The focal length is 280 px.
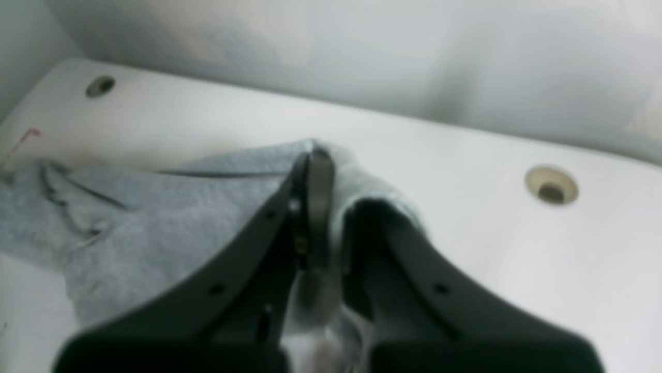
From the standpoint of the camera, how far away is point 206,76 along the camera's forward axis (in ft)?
2.315

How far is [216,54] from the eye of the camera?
2.068 feet

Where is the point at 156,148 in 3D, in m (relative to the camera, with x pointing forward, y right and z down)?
(0.547, -0.340, -0.073)

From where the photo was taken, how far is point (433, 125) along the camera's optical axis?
485mm

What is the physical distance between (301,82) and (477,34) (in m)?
0.337

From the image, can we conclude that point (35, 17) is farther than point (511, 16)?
Yes

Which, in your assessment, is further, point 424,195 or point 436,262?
point 424,195

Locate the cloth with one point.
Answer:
(170, 217)

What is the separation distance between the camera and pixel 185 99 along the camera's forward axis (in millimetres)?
616

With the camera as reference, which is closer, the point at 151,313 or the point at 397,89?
the point at 151,313

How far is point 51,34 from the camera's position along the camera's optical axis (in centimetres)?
76.5

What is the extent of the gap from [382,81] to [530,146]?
266 mm

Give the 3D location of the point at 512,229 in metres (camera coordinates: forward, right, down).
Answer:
(0.376, 0.240, 0.057)

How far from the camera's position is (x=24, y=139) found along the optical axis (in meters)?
0.619

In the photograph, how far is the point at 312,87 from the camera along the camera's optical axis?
1.978 feet

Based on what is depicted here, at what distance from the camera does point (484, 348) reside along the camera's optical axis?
37 mm

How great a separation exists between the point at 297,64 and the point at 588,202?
0.530m

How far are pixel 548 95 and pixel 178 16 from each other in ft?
2.317
